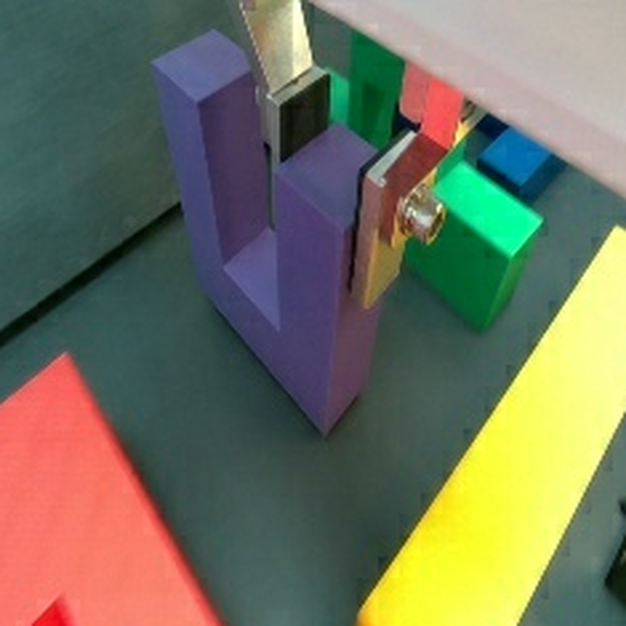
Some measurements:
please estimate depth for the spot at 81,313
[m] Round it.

0.24 m

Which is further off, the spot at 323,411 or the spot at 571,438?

the spot at 323,411

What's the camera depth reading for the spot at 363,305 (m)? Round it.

0.14 m

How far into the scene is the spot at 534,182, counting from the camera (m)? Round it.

0.26 m

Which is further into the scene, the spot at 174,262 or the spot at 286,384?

the spot at 174,262

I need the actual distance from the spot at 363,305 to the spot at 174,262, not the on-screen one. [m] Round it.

0.16 m

